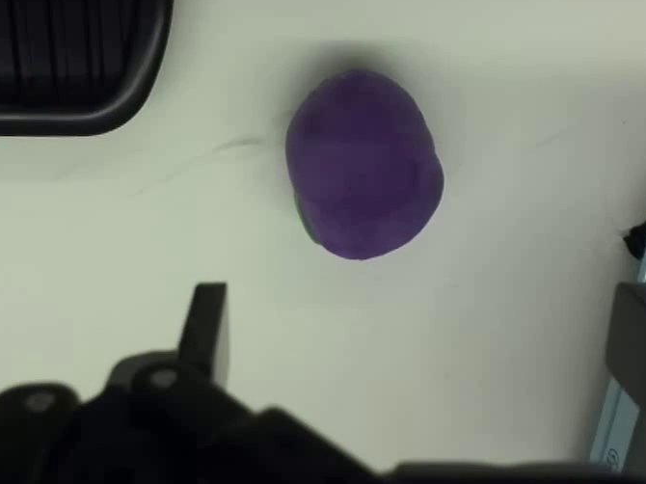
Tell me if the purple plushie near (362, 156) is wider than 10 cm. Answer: nope
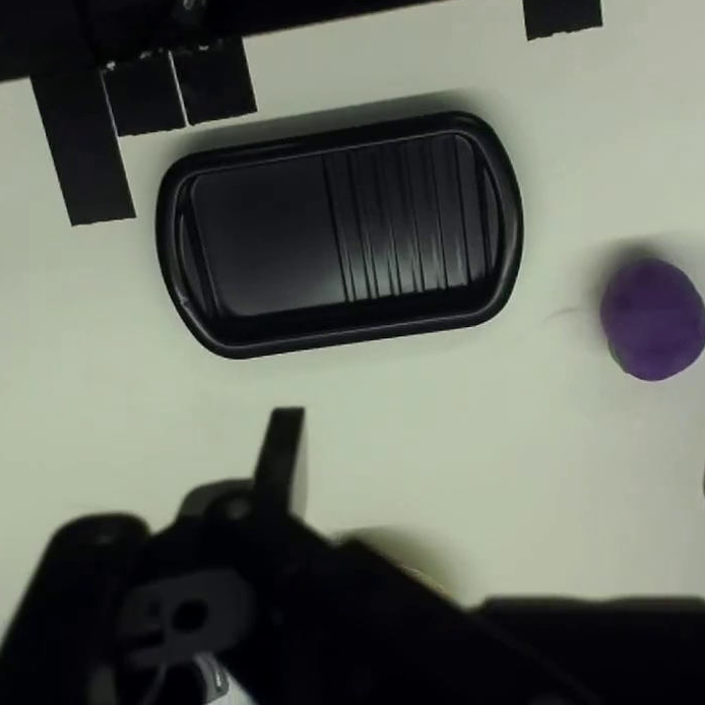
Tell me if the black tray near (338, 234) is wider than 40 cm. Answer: nope
